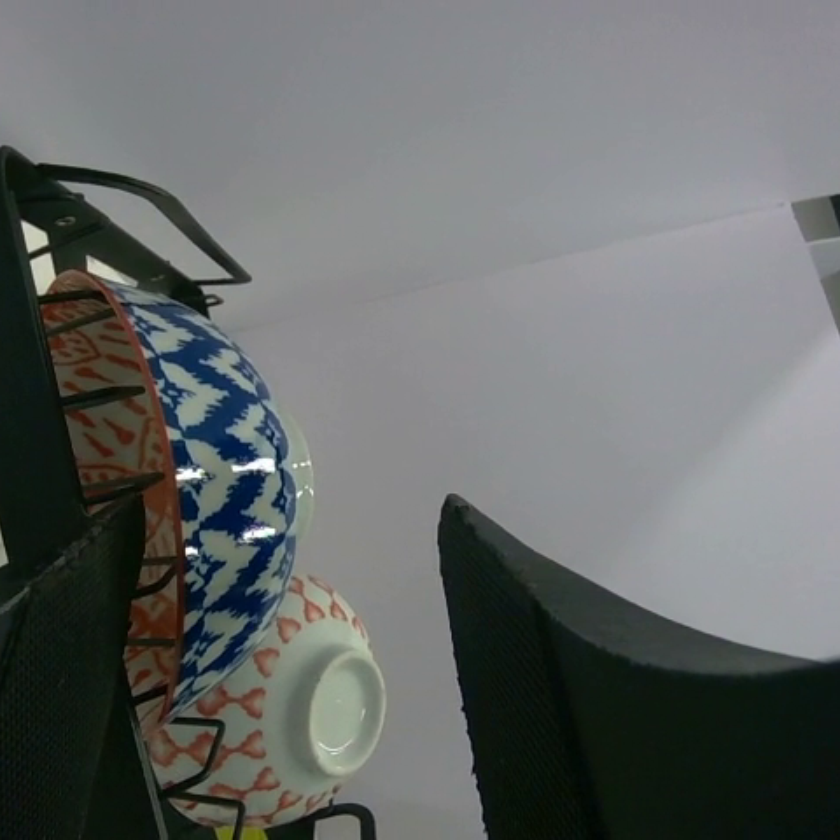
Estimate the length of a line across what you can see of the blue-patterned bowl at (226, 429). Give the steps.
Physical span: about 8.4 cm
Edges: (185, 307), (241, 662)
Span in pixels = sqrt((241 - 185)^2 + (662 - 307)^2) = 359 px
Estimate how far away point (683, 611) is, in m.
1.01
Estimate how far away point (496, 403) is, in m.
1.05
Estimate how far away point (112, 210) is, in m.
0.56
